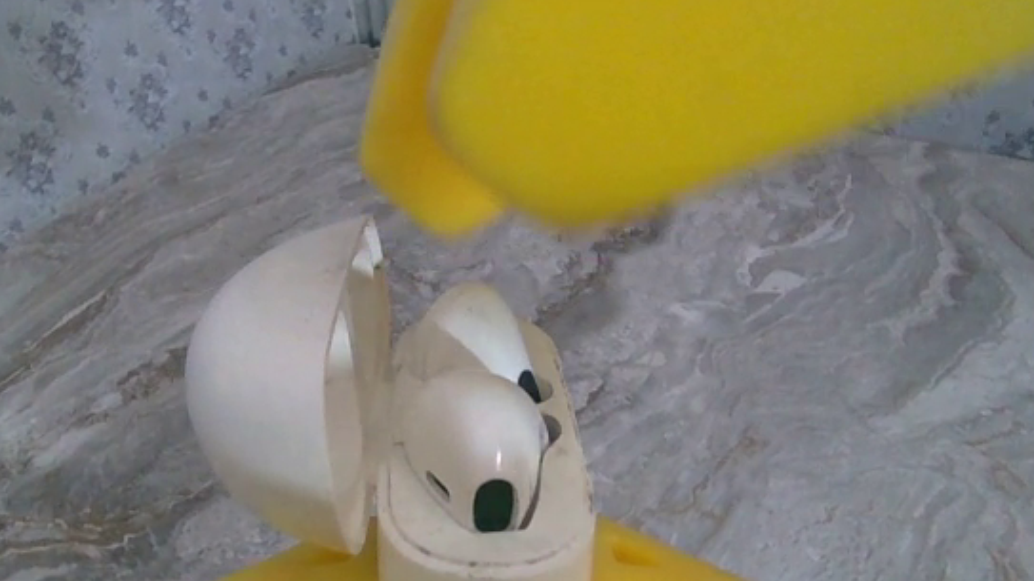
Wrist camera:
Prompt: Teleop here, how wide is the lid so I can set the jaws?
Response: 1.8cm

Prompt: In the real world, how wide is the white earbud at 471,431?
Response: 1.4cm

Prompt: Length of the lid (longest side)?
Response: 3.0cm

